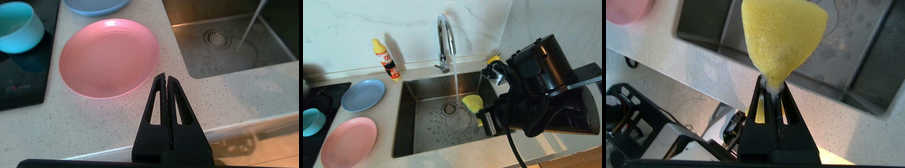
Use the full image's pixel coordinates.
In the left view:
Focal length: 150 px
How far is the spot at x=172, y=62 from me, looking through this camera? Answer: 333 mm
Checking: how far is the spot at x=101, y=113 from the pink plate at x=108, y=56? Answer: 133 mm
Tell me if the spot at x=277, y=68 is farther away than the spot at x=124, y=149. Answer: Yes
